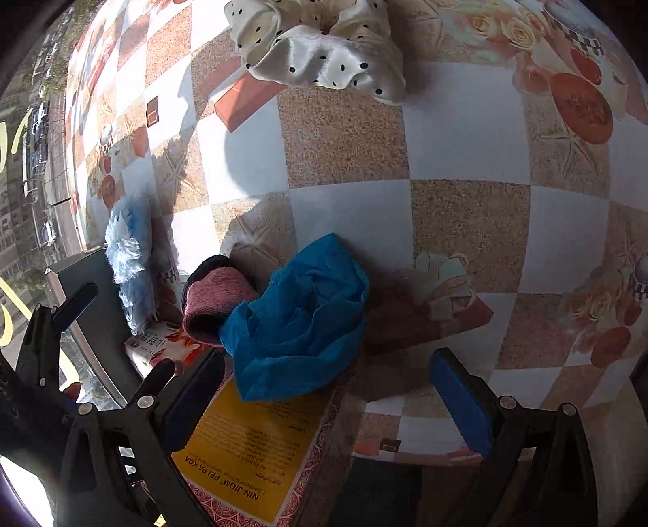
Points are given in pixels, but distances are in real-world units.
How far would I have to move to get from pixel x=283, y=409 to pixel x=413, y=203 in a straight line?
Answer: ~125 millimeters
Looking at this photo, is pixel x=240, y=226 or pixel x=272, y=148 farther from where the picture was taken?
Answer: Pixel x=240, y=226
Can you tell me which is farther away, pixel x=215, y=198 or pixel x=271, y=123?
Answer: Pixel x=215, y=198
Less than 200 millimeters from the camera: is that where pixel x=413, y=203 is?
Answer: Yes
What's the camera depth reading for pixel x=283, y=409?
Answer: ~117 millimeters
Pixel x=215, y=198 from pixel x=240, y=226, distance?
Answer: ~28 millimeters
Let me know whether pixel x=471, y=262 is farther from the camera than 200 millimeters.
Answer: No
